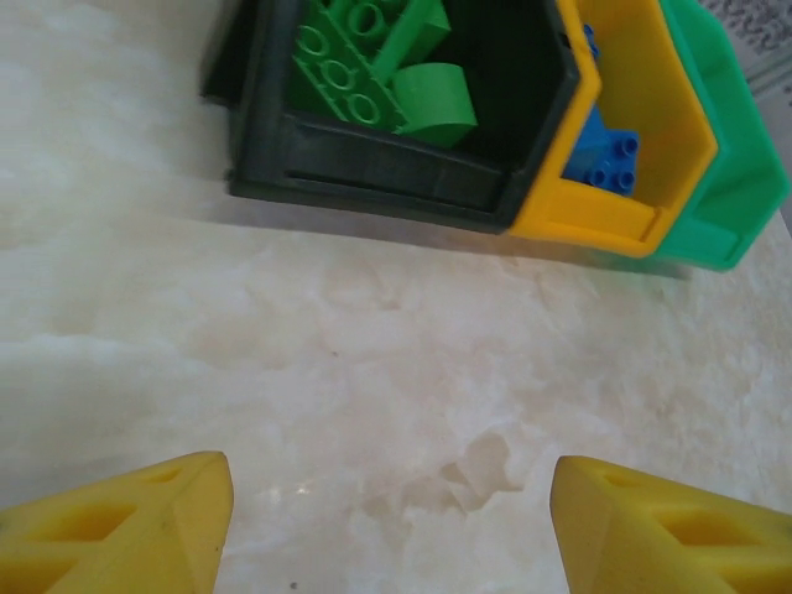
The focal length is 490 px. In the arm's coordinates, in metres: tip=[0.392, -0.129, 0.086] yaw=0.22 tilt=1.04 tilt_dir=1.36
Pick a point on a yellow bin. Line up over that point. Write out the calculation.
Yellow bin: pixel (582, 217)
Where the gripper would land: (254, 495)
Offset right in the image ≈ 0.129 m
Offset up in the image ≈ 0.128 m
Image right, in the arm's axes = (cos(yaw), sin(yaw)) = (cos(0.22), sin(0.22)) = (0.976, 0.218)
Image up, in the arm's axes = (-sin(yaw), cos(yaw)) = (-0.218, 0.976)
Move = offset right * image right + offset up * image up = 0.129 * (0.976, 0.218) + 0.128 * (-0.218, 0.976) = (0.098, 0.153) m
Goal = tip + move = (0.392, -0.129) + (0.098, 0.153) = (0.490, 0.024) m
Distance to move = sqrt(0.098^2 + 0.153^2) = 0.182 m
Lined up before the move (within 0.02 m)? 0.182 >= 0.02, so no
